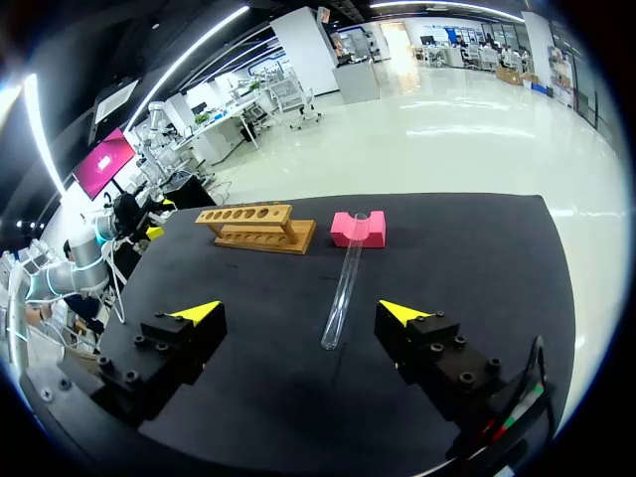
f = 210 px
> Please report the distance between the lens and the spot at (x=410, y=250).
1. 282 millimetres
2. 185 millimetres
1
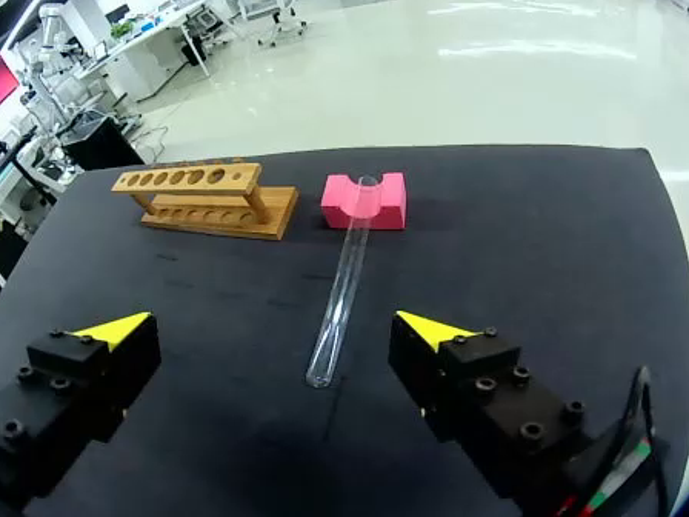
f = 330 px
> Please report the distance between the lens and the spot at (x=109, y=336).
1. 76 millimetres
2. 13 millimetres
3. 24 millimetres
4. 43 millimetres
1
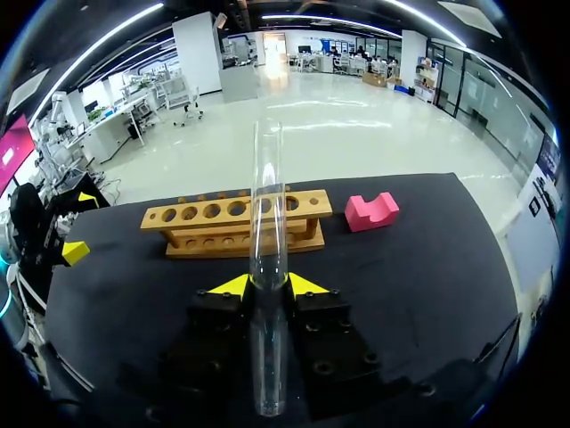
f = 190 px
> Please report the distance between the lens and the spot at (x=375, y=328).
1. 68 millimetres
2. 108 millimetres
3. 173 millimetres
3
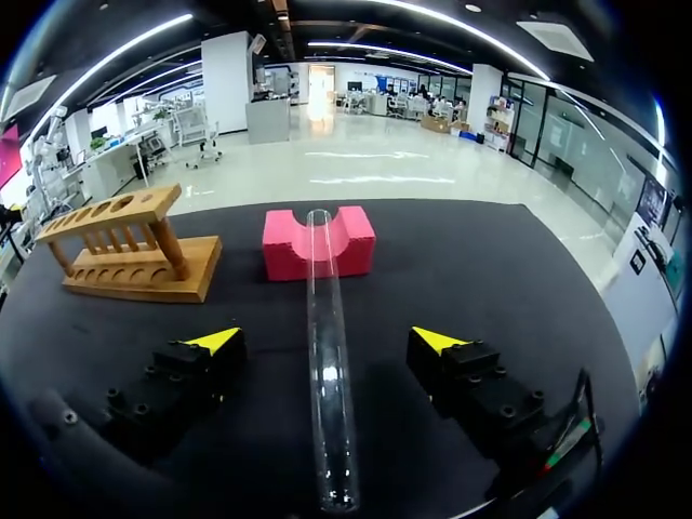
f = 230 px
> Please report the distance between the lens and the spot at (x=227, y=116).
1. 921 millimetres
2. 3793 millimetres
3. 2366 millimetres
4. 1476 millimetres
2
